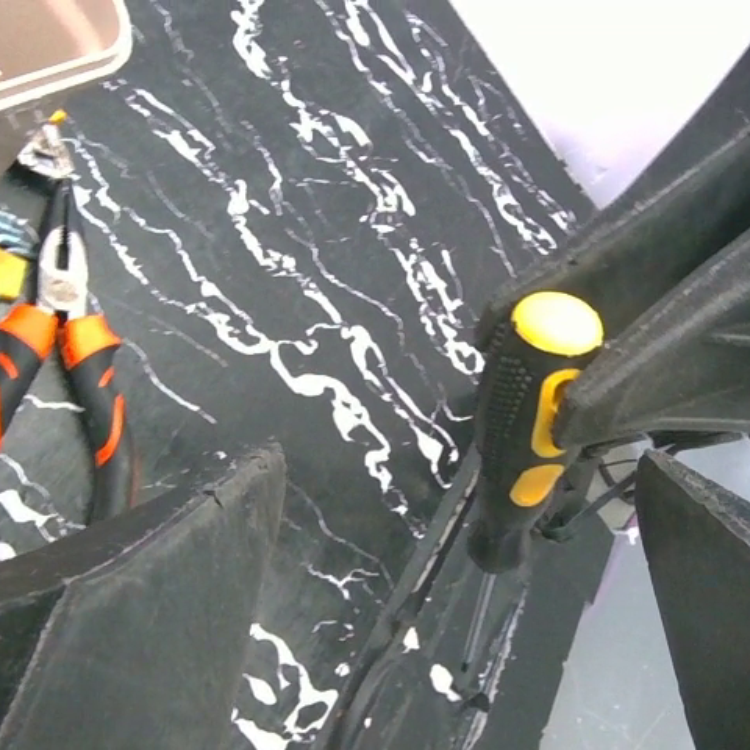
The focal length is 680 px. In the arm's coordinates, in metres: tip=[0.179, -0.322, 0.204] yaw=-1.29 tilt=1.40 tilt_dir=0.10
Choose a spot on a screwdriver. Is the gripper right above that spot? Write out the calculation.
Screwdriver: at (521, 424)
Going straight down, the gripper lands at: (456, 461)
Error right in the image ~ 0.000 m
Error up in the image ~ 0.003 m
Image right, in the arm's axes = (cos(yaw), sin(yaw)) = (cos(-1.29), sin(-1.29)) = (0.277, -0.961)
Image up, in the arm's axes = (-sin(yaw), cos(yaw)) = (0.961, 0.277)
Move = error right * image right + error up * image up = 0.000 * (0.277, -0.961) + 0.003 * (0.961, 0.277) = (0.003, 0.001) m
New position = tip + move = (0.179, -0.322) + (0.003, 0.001) = (0.182, -0.321) m
Distance to move = sqrt(0.003**2 + 0.001**2) = 0.003 m
Lined up (within 0.02 m)? 0.003 < 0.02, so yes
